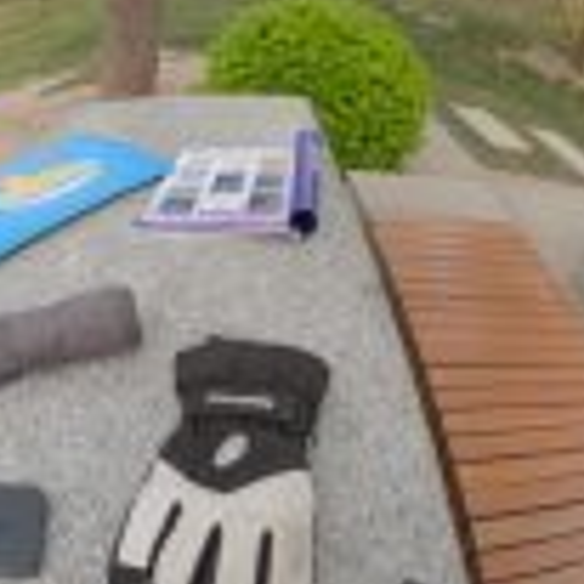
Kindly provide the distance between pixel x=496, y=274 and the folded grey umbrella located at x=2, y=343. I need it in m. About 1.142 m.
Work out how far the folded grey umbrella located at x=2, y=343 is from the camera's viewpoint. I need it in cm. About 36.6 cm.
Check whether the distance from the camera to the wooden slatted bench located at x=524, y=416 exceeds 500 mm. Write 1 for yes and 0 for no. 1
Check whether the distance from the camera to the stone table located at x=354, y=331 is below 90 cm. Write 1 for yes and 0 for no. 1
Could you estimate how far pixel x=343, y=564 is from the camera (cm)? About 28.5 cm.
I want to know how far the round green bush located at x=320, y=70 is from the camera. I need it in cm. About 180.2 cm.
